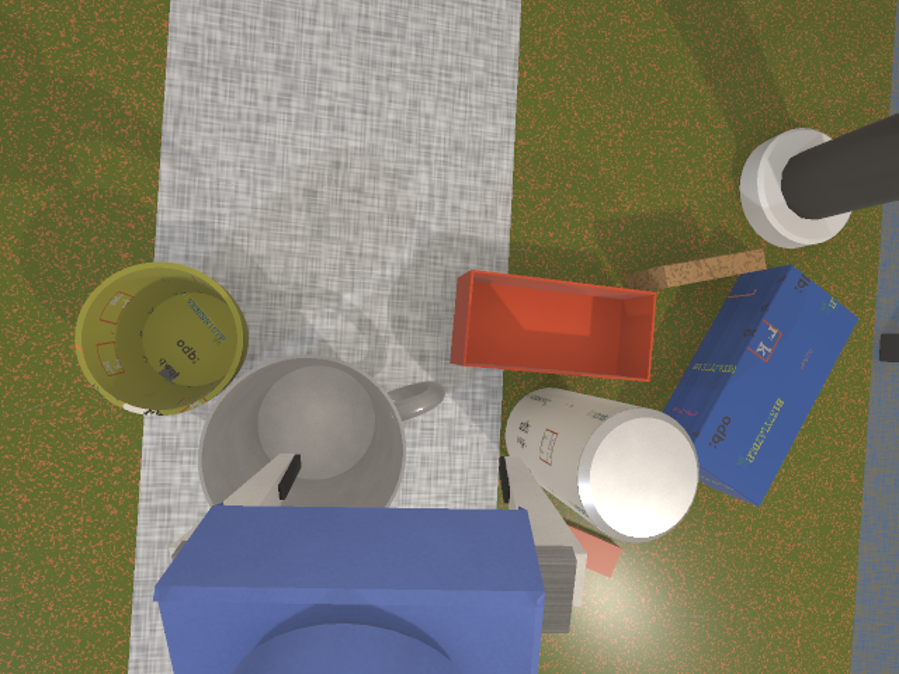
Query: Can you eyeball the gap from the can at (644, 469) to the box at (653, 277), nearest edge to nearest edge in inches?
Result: ~3 inches
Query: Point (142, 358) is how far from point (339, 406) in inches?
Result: ~5 inches
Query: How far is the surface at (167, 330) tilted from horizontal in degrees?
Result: ~0 degrees
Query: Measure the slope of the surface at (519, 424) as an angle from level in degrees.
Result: ~90 degrees
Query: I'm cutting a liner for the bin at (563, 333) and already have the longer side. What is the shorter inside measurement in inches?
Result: ~2 inches
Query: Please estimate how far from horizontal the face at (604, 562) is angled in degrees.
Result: ~0 degrees
